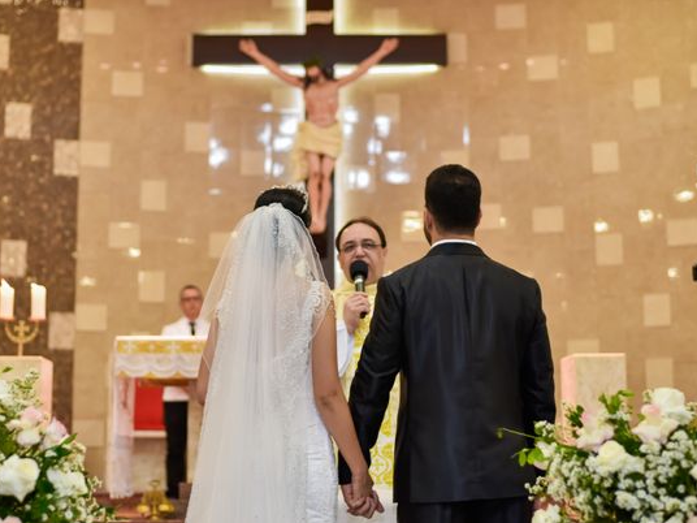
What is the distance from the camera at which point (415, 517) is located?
11.9 ft

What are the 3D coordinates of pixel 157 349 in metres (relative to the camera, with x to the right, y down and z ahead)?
(-1.28, 0.59, 7.68)

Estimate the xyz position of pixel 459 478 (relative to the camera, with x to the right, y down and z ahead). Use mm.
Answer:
(348, 677, 3594)

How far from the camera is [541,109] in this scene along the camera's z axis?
35.0 ft

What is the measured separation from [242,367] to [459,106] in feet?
23.8

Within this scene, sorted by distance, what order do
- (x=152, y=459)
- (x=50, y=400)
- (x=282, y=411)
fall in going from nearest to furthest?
1. (x=282, y=411)
2. (x=50, y=400)
3. (x=152, y=459)

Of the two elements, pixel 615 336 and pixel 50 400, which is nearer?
pixel 50 400

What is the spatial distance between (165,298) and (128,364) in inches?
110

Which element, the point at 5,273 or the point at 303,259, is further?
the point at 5,273

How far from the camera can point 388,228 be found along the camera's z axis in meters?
10.7

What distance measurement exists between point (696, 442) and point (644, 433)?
117mm

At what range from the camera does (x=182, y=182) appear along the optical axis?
1071cm

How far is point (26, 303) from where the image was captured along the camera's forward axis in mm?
10007

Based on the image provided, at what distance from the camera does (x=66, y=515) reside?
9.49 feet

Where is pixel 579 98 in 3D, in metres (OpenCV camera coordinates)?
(2.13, -1.51, 10.60)

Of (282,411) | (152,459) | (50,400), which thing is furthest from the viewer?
(152,459)

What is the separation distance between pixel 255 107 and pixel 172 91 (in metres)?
0.80

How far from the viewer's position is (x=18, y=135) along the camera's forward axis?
10.3m

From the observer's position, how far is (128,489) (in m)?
8.55

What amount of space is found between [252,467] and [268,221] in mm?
854

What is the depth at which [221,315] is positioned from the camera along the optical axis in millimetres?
4010

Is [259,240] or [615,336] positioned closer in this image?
[259,240]

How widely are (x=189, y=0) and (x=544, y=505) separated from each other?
277 inches
